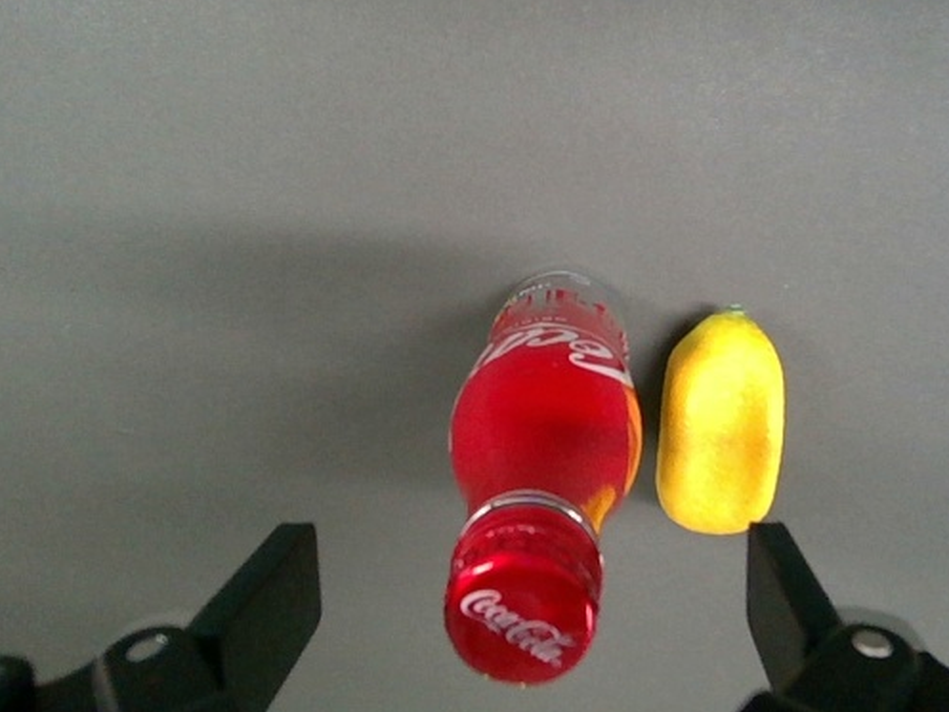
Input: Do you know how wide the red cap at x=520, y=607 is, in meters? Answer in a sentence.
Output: In reality, the red cap at x=520, y=607 is 0.023 m wide.
